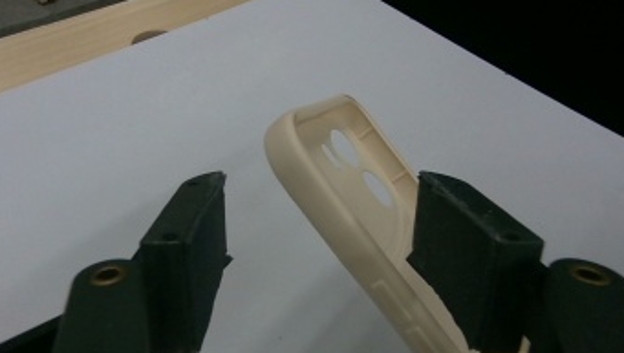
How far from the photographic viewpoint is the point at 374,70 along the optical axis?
38.4 centimetres

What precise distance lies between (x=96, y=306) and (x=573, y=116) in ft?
1.482

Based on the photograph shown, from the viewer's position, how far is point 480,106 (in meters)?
0.380

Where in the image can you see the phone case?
(359, 194)

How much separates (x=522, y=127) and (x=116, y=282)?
0.388m

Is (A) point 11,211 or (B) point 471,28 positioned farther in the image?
(B) point 471,28

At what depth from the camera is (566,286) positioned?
6.8 cm

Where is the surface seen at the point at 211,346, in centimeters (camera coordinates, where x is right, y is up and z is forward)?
(-5.3, -8.9, 20.5)

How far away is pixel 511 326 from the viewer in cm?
7.9

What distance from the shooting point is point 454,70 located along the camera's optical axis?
1.342 ft

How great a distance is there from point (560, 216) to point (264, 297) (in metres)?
0.237

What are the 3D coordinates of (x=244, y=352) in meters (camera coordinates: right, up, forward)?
(-0.036, -0.092, 0.206)

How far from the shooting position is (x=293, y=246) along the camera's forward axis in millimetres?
251

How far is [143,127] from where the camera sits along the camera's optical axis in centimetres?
28.6

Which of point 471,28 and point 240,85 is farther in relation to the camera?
point 471,28

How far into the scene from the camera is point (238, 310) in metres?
0.219

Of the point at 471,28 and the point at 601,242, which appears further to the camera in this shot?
the point at 471,28

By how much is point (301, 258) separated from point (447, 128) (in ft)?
0.609
